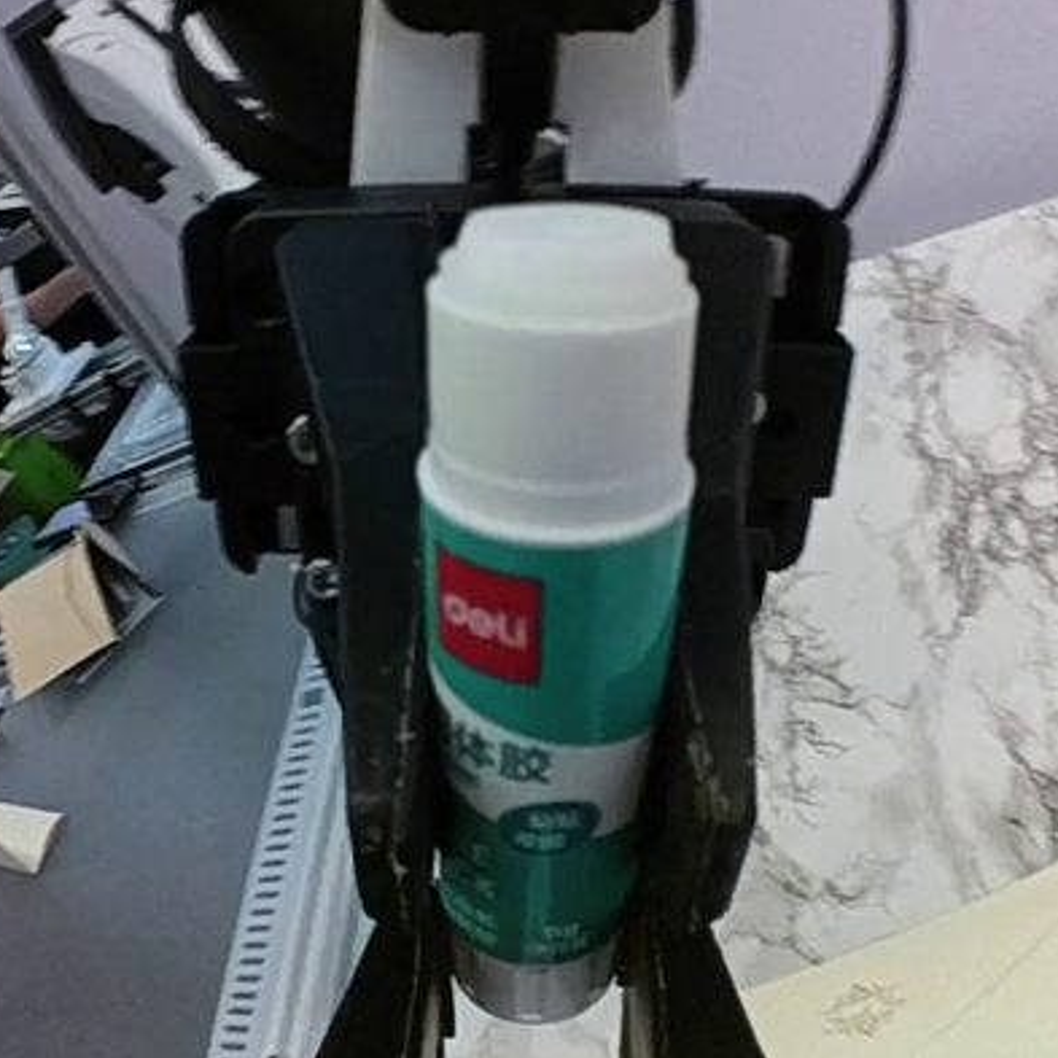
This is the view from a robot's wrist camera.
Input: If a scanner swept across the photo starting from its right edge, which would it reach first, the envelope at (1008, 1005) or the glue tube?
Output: the envelope
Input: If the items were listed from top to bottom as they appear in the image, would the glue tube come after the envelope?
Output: no
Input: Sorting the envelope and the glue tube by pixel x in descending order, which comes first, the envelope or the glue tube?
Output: the envelope
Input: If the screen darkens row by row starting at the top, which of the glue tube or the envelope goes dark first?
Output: the glue tube
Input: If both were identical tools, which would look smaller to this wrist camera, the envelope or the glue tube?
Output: the envelope
